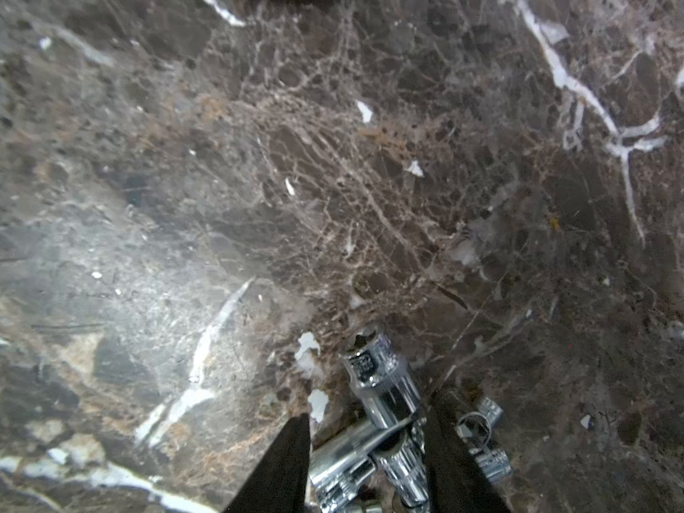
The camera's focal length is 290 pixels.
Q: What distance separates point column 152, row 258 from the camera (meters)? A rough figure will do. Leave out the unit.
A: 0.11
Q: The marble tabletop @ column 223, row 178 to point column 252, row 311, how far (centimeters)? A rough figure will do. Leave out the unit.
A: 5
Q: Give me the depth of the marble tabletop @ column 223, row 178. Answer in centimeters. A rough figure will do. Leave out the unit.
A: 11
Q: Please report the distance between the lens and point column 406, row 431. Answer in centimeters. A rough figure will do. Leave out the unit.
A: 12
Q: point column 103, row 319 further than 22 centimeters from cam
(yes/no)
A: no
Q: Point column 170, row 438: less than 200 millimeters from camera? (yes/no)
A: yes
